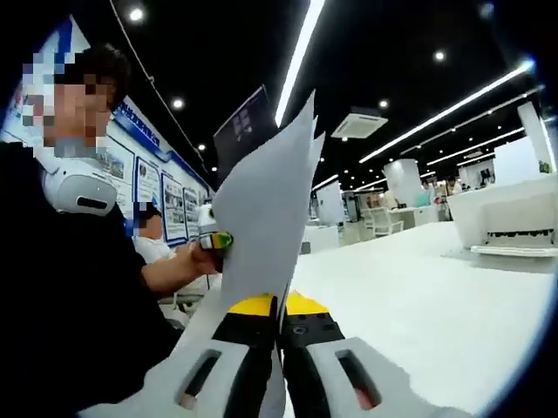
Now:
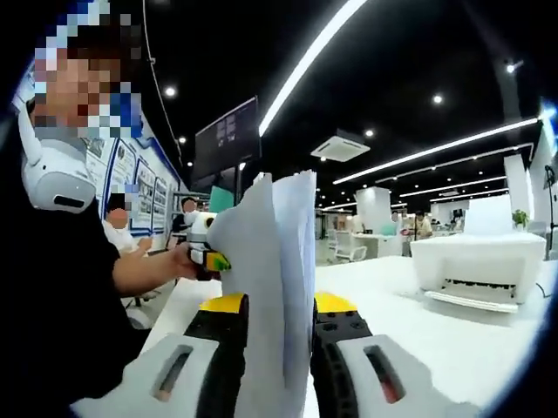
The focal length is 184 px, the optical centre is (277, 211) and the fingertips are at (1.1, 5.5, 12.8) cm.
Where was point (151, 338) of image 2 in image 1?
[181, 341]
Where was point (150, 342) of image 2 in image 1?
[179, 345]
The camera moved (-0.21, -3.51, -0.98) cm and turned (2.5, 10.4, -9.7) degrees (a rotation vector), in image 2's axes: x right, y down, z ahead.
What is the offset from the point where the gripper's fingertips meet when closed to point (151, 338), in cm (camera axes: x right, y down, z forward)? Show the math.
In image 1: (181, 341)
Lens distortion: too large to triangulate
Estimated depth ≈ 18.4 cm
Right of the camera ≈ -19.9 cm
Down from the camera ≈ 19.9 cm
From the fingertips = (right, down, depth) - fingertips = (-19.9, 19.9, 18.4) - (1.1, 5.5, 12.8) = (-21.0, 14.4, 5.6) cm
Is that point where the fingertips would close? no
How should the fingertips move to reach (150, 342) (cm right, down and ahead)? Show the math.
In image 1: (179, 345)
Lens distortion: too large to triangulate
Estimated depth ≈ 17.2 cm
Right of the camera ≈ -19.2 cm
Down from the camera ≈ 19.8 cm
From the fingertips = (right, down, depth) - fingertips = (-19.2, 19.8, 17.2) - (1.1, 5.5, 12.8) = (-20.3, 14.3, 4.4) cm
Is that point where the fingertips would close? no
